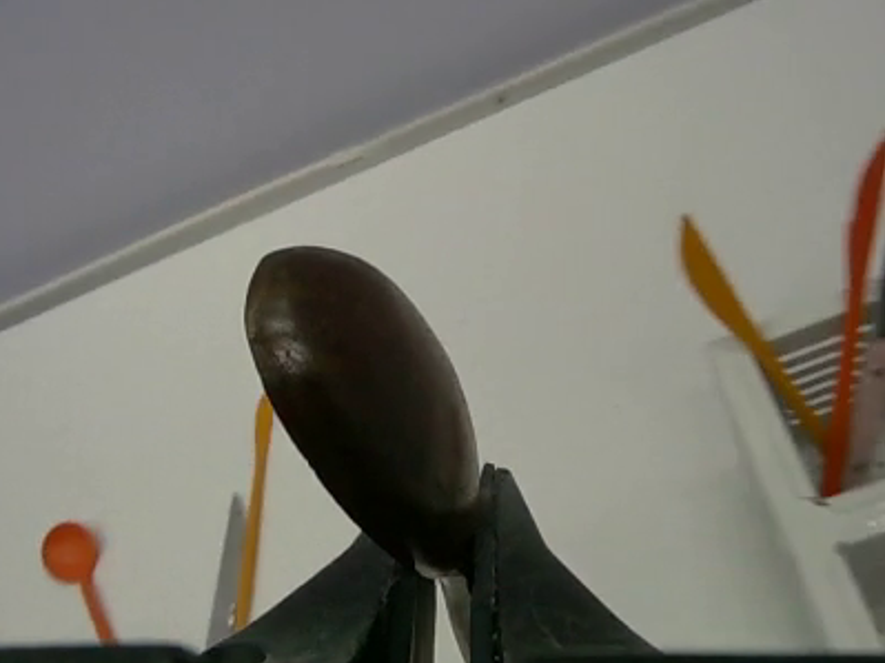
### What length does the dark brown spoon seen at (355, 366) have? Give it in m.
Roughly 0.04 m at its longest.

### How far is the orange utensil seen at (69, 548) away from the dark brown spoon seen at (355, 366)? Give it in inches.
About 24 in apart.

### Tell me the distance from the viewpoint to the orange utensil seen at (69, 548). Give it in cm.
About 62 cm from the camera.

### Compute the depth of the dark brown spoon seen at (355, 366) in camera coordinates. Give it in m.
Somewhere near 0.10 m.

